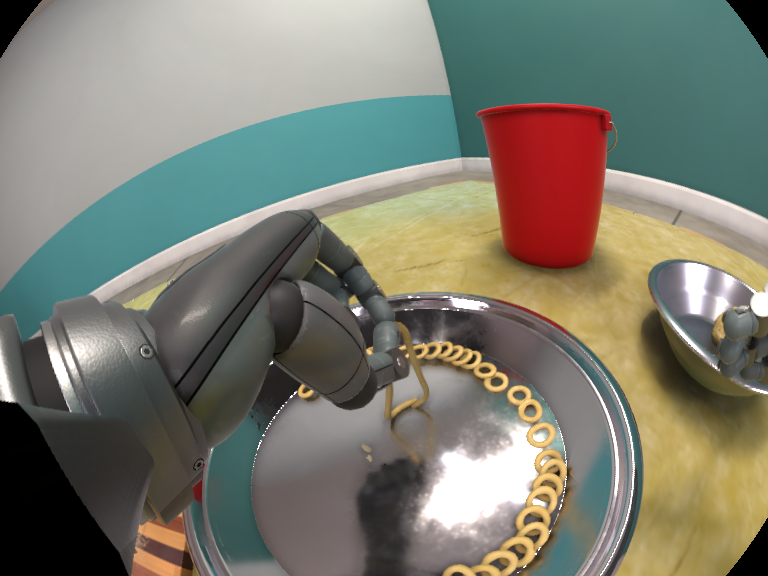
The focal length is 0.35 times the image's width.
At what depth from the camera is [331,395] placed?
0.350 ft

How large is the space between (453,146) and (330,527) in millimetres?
2112

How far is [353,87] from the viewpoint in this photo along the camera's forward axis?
4.386 feet

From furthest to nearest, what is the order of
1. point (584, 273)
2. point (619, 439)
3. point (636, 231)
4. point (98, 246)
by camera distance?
point (98, 246) → point (636, 231) → point (584, 273) → point (619, 439)

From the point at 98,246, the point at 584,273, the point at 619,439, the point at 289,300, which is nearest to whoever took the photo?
the point at 289,300

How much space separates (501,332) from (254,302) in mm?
284

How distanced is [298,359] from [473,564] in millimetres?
199

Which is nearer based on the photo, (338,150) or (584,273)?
(584,273)

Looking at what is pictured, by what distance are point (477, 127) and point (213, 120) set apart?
1.662 meters

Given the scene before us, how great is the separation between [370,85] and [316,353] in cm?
182.6

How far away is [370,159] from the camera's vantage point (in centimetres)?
157.7

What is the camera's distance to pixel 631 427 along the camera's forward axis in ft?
0.402

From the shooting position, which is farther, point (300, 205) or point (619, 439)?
point (300, 205)

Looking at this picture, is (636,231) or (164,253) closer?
(636,231)

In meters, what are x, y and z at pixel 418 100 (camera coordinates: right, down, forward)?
(0.236, -1.282, 1.525)

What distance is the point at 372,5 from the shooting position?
3.588ft

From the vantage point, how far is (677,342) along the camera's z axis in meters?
0.165

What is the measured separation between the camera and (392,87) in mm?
1424

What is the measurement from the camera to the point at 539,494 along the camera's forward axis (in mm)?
141

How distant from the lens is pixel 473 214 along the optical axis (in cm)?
80.4

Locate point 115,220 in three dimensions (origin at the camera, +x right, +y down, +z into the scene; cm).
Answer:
(-161.7, -40.7, 100.8)

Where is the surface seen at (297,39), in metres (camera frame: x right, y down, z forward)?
(-0.517, -1.485, 1.064)

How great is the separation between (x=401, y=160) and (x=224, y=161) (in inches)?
43.96
